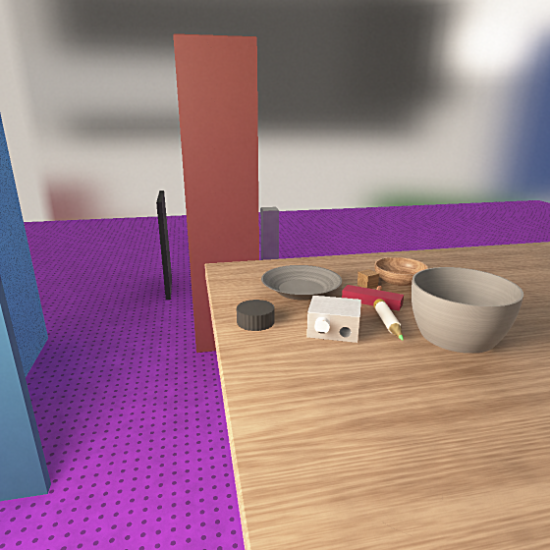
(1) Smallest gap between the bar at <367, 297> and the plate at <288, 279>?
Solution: About 8 mm.
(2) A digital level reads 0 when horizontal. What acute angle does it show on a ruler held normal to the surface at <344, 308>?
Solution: About 90 degrees.
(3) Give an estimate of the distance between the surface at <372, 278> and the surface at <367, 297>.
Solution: About 71 mm.
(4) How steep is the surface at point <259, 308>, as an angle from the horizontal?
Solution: About 0 degrees.
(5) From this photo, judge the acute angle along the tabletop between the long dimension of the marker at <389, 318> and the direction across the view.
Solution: About 87 degrees.
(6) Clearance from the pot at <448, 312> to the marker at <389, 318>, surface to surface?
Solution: About 22 mm.
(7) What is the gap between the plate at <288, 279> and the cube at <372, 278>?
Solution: About 36 mm.
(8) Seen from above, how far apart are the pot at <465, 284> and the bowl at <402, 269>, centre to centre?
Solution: About 208 mm.
